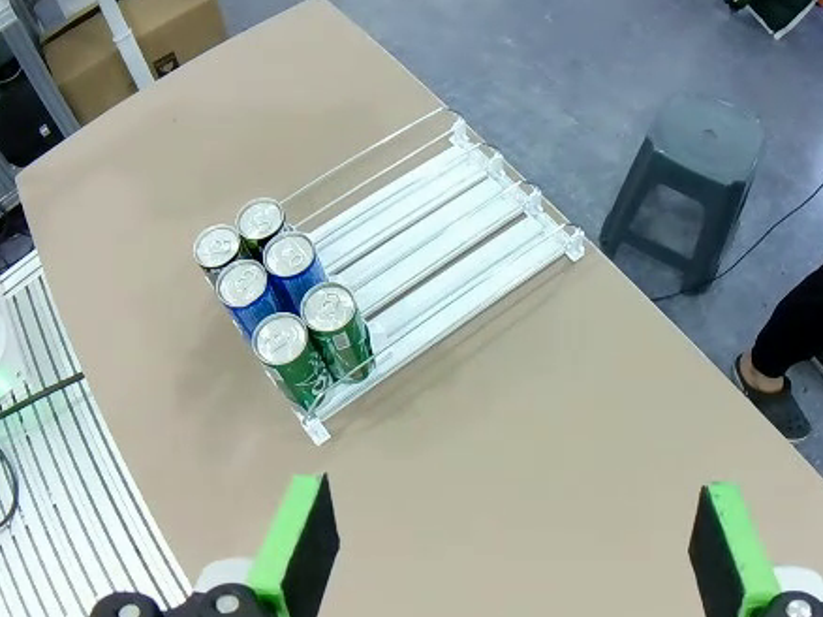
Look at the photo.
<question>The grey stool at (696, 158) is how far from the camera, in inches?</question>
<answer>58.1</answer>
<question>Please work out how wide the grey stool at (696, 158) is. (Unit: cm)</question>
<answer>28.9</answer>
